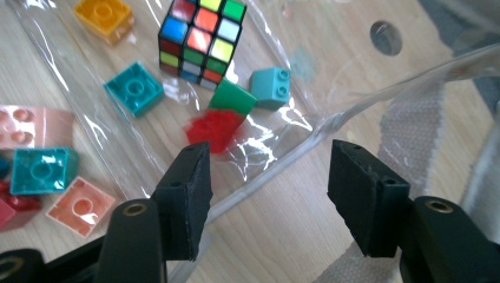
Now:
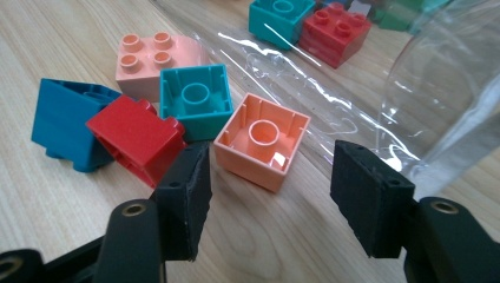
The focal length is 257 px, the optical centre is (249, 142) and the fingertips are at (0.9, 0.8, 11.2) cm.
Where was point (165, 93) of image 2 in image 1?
[17, 171]
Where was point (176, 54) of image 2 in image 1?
[33, 129]
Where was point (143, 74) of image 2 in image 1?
[2, 145]
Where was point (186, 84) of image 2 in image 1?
[36, 162]
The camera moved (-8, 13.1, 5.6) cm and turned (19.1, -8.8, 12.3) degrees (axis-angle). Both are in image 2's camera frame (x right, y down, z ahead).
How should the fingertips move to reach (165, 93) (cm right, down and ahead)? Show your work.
In image 1: (17, 171)
Lens distortion: small
Corrected for the turn = (17, 171) rotated by (-19.1, 8.8, -12.3) degrees = (77, 302)
Shift in y = 302 - 93 = 209 px
Pixels from centre = 302 - 142 = 160 px
Depth = (focal length * move down - pixels from centre * move ahead) / shift = (257 * 13.1 - 160 * 5.6) / 209 = (3366.7 - 896) / 209 = 2470.7 / 209 = 11.8 cm
Right of the camera = (x - centre x) * depth / focal length = (165 - 249) * 11.8 / 257 = -3.9 cm
Down from the camera = (y - centre y) * depth / focal length = (93 - 142) * 11.8 / 257 = -2.2 cm
Offset = (right, down, depth) - fingertips = (-3.9, -2.2, 11.8) - (0.9, 0.8, 11.2) = (-4.8, -3.0, 0.6) cm
Between the fingers? no
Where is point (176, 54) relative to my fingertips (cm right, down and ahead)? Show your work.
In image 1: (33, 129)
Lens distortion: small
Corrected for the turn = (33, 129) rotated by (-19.1, 8.8, -12.3) degrees = (93, 254)
Shift in y = 254 - 54 = 200 px
Pixels from centre = 254 - 142 = 112 px
Depth = (focal length * move down - pixels from centre * move ahead) / shift = (257 * 13.1 - 112 * 5.6) / 200 = (3366.7 - 627.2) / 200 = 2739.5 / 200 = 13.7 cm
Right of the camera = (x - centre x) * depth / focal length = (176 - 249) * 13.7 / 257 = -3.9 cm
Down from the camera = (y - centre y) * depth / focal length = (54 - 142) * 13.7 / 257 = -4.7 cm
Offset = (right, down, depth) - fingertips = (-3.9, -4.7, 13.7) - (0.9, 0.8, 11.2) = (-4.8, -5.5, 2.5) cm
Between the fingers? no
